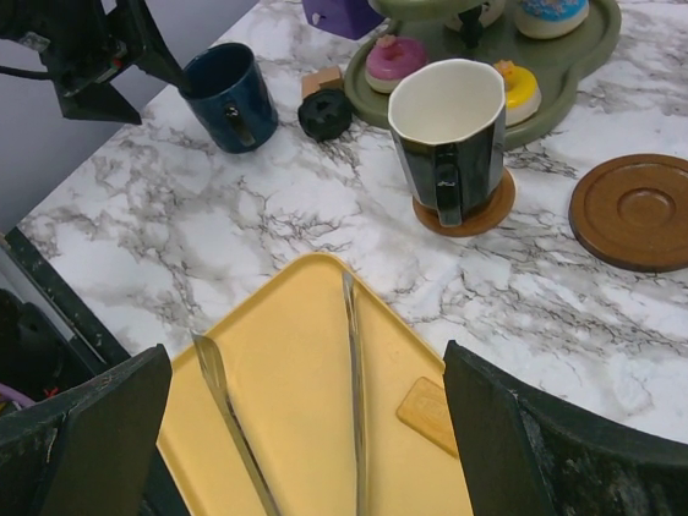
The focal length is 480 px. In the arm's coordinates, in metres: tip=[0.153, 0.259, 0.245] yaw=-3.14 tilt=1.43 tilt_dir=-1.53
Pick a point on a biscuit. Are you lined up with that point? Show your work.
Biscuit: at (430, 413)
Going straight down, the gripper lands at: (413, 488)
Offset right in the image ≈ 0.018 m
Offset up in the image ≈ 0.049 m
Image right, in the arm's axes = (cos(yaw), sin(yaw)) = (cos(-3.14), sin(-3.14)) = (-1.000, -0.002)
Image up, in the arm's axes = (-sin(yaw), cos(yaw)) = (0.002, -1.000)
Move = offset right × image right + offset up × image up = 0.018 × (-1.000, -0.002) + 0.049 × (0.002, -1.000) = (-0.018, -0.049) m
New position = tip + move = (0.153, 0.259) + (-0.018, -0.049) = (0.135, 0.210) m
Distance to move = √((-0.018)² + (-0.049)²) = 0.052 m
Lined up (within 0.02 m)? 0.052 ≥ 0.02, so no
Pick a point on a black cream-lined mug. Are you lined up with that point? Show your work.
Black cream-lined mug: at (451, 130)
Going straight down, the gripper lands at: (413, 488)
Offset right in the image ≈ 0.066 m
Offset up in the image ≈ 0.219 m
Image right, in the arm's axes = (cos(yaw), sin(yaw)) = (cos(-3.14), sin(-3.14)) = (-1.000, -0.002)
Image up, in the arm's axes = (-sin(yaw), cos(yaw)) = (0.002, -1.000)
Move = offset right × image right + offset up × image up = 0.066 × (-1.000, -0.002) + 0.219 × (0.002, -1.000) = (-0.066, -0.219) m
New position = tip + move = (0.153, 0.259) + (-0.066, -0.219) = (0.087, 0.040) m
Distance to move = √((-0.066)² + (-0.219)²) = 0.229 m
Lined up (within 0.02 m)? 0.229 ≥ 0.02, so no
